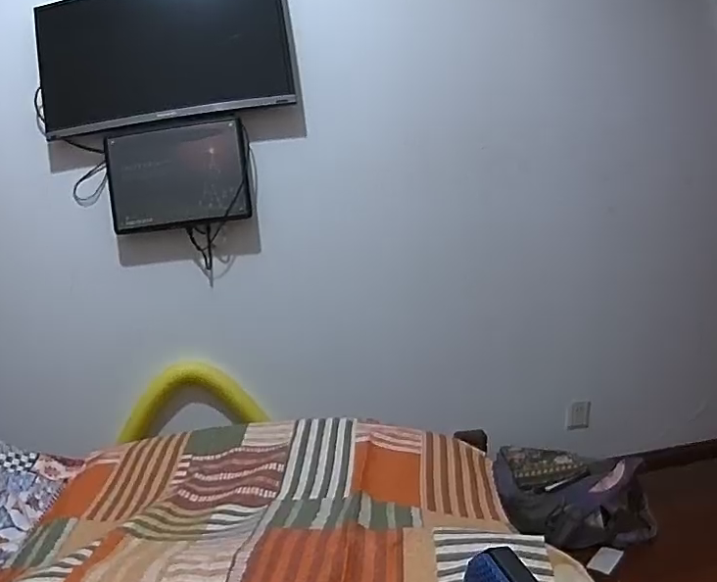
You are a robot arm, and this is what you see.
**How far does the camera sit from the TV at <167, 51>? No need to be exact. Spell it out.**
One hundred fifty-seven centimetres.

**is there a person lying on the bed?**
no, there's nobody on the bed.

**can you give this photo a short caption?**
bedroom with a patchwork bedspread and wall-mounted screens

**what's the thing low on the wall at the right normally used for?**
it's a wall outlet, normally used for plugging in electrical devices.

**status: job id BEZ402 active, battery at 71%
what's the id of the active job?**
the active job's id is BEZ402.

